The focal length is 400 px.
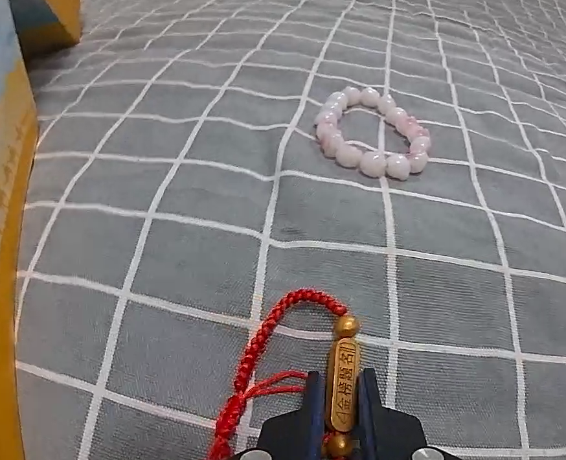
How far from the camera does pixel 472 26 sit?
41.3 cm

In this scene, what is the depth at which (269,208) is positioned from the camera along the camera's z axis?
16.7 cm

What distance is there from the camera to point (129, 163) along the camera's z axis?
0.605 feet

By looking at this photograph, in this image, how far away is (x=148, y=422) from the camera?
0.109 metres

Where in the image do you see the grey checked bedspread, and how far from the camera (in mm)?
(472,267), 148 mm

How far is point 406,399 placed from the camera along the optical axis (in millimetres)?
116

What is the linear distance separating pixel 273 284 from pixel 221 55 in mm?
204

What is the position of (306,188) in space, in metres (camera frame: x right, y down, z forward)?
(0.010, -0.018, 0.174)

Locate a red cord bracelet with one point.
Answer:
(344, 391)

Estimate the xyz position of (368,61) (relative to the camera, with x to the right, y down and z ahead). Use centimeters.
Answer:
(6.1, -13.1, 28.2)

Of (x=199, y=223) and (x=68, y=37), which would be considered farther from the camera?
(x=68, y=37)

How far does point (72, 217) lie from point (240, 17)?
27.4cm

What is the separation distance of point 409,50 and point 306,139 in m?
0.187

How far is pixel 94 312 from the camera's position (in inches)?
5.20

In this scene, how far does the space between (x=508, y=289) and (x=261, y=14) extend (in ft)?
1.114

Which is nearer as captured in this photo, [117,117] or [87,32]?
[117,117]

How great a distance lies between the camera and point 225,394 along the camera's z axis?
0.384ft

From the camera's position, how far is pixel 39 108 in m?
0.230

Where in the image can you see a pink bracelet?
(375,135)

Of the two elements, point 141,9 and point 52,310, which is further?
point 141,9
